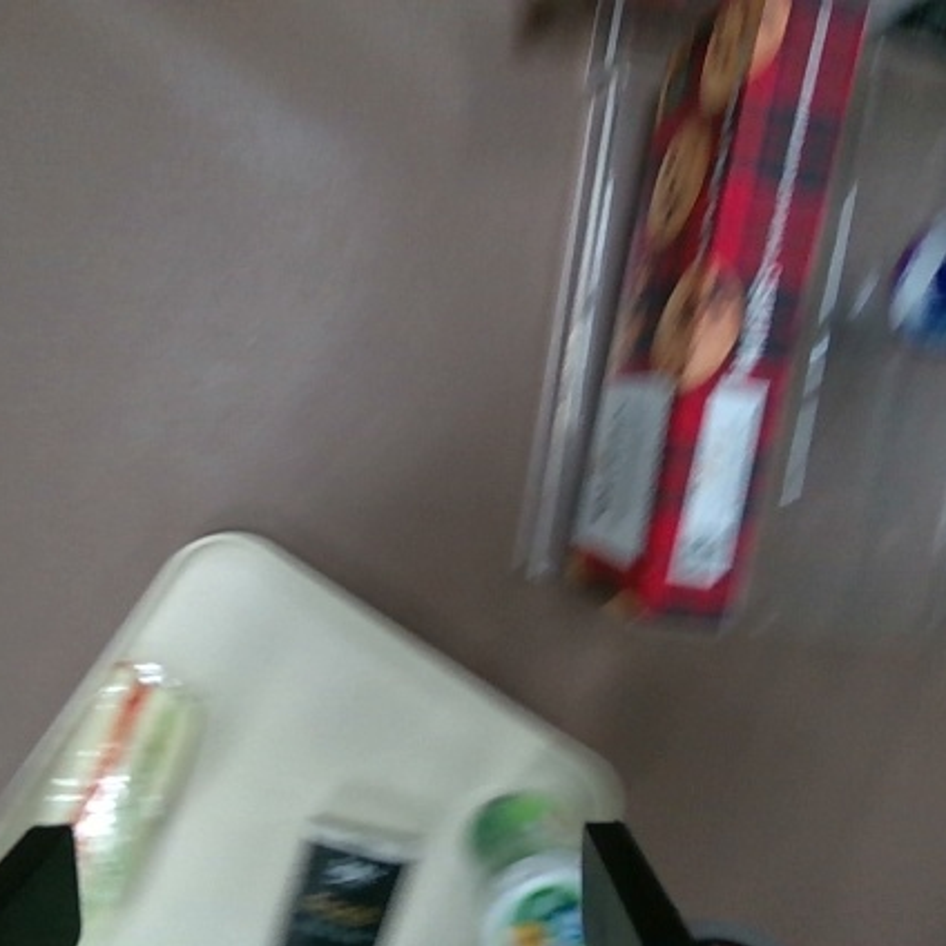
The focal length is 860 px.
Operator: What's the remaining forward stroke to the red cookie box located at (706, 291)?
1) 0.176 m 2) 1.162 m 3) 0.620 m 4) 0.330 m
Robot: 1
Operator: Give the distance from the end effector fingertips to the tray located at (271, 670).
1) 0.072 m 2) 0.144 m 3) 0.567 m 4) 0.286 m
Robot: 4
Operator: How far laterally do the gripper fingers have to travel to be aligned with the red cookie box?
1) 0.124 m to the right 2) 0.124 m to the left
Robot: 1
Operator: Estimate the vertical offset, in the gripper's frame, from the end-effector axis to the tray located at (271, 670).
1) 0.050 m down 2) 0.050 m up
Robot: 1
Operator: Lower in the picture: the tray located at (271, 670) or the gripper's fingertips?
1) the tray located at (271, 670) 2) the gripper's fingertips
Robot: 2
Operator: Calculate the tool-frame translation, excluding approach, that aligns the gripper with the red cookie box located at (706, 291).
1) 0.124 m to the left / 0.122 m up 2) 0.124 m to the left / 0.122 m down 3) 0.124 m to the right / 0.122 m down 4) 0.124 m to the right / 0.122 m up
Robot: 4
